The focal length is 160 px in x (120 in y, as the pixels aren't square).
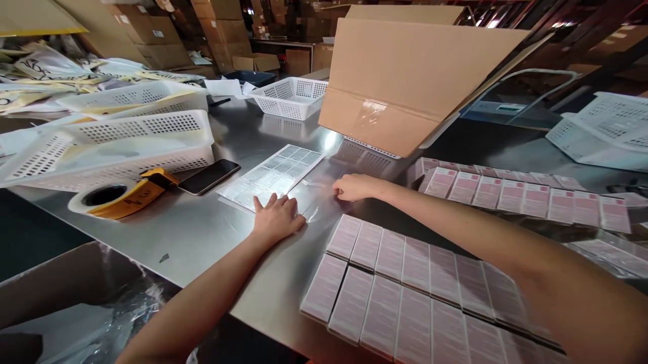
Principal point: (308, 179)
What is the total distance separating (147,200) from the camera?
1.283ft

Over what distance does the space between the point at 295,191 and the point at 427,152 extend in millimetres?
999

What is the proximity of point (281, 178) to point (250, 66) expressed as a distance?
143.20 inches

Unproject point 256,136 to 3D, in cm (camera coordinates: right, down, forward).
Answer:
(-29.2, -31.9, 89.5)

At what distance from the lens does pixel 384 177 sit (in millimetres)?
593

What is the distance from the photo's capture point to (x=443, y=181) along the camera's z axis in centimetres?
40.2

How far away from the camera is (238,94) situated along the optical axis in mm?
930

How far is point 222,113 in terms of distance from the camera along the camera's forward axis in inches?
39.28

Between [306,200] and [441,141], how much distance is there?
3.607 feet

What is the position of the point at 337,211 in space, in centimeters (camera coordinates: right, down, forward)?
(7.3, 10.9, 40.5)

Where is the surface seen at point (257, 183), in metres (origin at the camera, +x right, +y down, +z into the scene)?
(-0.143, 0.018, 0.450)

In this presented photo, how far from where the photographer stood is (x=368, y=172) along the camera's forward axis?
611 millimetres

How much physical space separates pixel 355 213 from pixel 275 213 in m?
0.285

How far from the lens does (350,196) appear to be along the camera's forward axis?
0.332m

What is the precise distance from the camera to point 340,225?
32.0 cm

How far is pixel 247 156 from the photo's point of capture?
0.832 m
